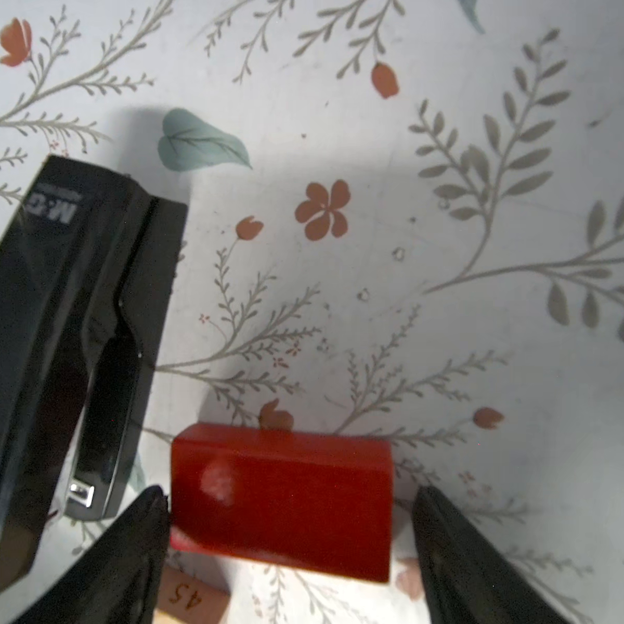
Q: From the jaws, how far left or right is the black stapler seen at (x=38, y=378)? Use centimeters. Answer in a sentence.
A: My estimate is 5.7 centimetres left.
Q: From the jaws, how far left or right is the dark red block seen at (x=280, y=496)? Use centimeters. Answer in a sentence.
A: My estimate is 0.4 centimetres left.
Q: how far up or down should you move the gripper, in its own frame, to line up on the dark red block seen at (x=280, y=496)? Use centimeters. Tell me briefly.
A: 0.7 centimetres up in the tool frame.
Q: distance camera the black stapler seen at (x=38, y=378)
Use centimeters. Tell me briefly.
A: Somewhere near 7.7 centimetres.
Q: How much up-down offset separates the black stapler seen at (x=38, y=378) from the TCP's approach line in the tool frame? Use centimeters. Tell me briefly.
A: Estimate: 4.0 centimetres up.
